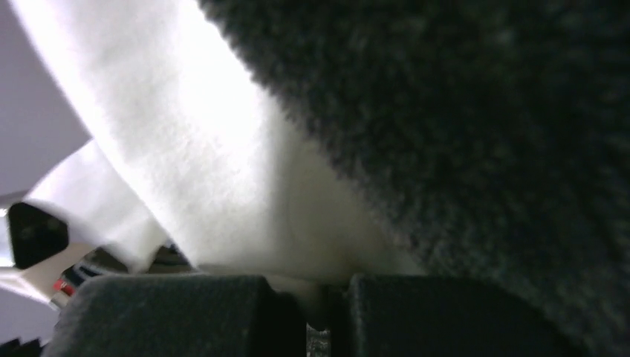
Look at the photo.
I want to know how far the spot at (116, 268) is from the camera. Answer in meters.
0.200 m
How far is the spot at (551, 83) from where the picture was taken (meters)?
0.049 m
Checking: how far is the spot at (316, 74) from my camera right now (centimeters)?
6.0 cm
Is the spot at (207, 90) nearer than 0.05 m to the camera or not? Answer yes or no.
no
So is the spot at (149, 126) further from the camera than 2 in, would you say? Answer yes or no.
yes
